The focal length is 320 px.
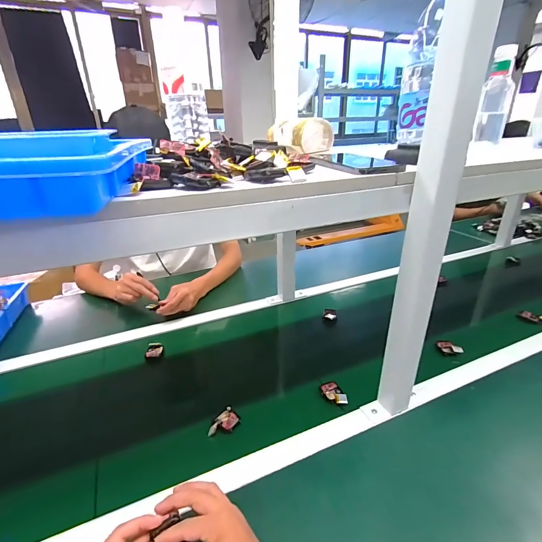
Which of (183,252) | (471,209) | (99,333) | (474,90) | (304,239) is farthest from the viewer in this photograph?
(304,239)

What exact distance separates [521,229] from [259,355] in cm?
113.1

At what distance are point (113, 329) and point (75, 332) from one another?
10.3cm

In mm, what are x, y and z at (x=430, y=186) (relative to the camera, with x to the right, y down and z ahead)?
(204, -108, 404)

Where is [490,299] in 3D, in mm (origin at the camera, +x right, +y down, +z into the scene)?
(919, 119, 1326)

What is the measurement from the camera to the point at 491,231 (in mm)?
1278

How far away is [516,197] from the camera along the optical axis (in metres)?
1.13

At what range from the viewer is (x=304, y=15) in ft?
6.81

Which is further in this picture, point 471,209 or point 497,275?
point 471,209

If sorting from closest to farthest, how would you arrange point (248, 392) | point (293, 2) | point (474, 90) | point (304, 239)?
point (474, 90) < point (293, 2) < point (248, 392) < point (304, 239)

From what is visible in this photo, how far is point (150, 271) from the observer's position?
1.05 metres

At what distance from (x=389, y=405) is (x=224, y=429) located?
0.29m

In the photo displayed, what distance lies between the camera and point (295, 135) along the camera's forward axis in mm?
551

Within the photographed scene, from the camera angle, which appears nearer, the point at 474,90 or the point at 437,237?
the point at 474,90

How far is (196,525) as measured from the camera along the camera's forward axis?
0.34 meters

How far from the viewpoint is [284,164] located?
39.4cm

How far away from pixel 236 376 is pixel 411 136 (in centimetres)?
104.8

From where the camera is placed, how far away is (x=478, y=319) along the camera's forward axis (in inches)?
54.95

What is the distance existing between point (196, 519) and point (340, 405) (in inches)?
12.53

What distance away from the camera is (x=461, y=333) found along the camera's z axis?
1.47 meters

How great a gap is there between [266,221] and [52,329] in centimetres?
82.1

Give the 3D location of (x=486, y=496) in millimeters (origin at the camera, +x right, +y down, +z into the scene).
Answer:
(340, 356, 500)

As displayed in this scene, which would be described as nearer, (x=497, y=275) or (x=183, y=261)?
(x=183, y=261)
